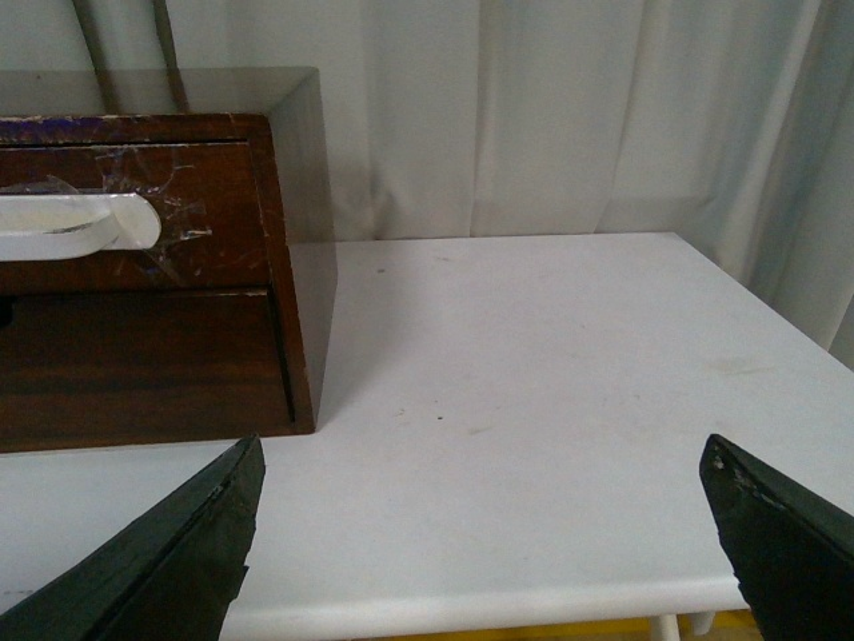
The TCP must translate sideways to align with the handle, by 20.3 centimetres left.
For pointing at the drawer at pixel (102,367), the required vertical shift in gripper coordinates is down.
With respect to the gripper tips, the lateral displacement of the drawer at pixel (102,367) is 21.1 centimetres left.
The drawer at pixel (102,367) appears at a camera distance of 32.8 centimetres.
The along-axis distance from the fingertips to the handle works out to 19.0 centimetres.
